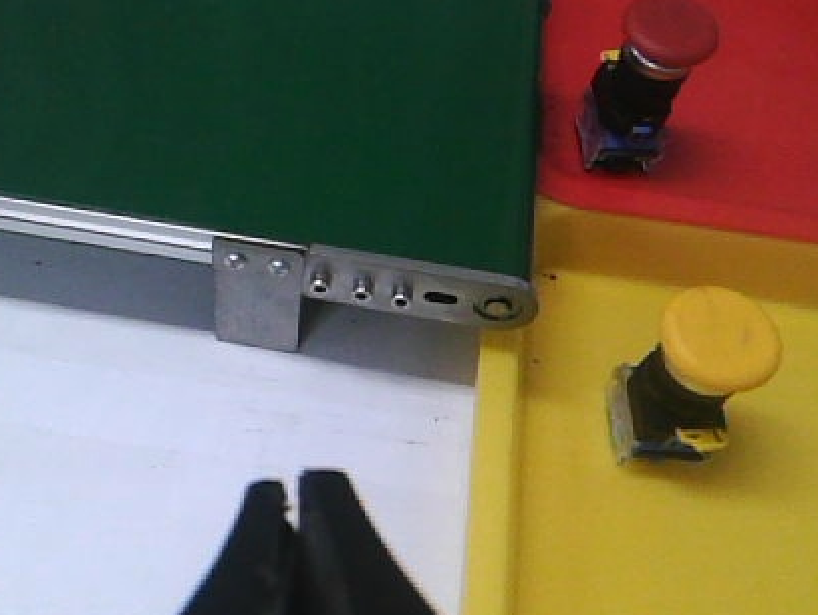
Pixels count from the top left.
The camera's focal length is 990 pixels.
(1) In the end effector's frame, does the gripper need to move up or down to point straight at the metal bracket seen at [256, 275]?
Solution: Down.
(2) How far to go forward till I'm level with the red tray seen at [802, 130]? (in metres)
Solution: ~0.370m.
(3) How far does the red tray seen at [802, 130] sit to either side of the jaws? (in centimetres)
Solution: 23.7cm to the right.
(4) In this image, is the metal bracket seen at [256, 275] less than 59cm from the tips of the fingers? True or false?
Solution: True.
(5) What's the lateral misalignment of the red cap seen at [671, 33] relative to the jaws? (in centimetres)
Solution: 14.5cm to the right.
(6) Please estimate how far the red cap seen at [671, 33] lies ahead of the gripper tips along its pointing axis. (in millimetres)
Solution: ~305mm.
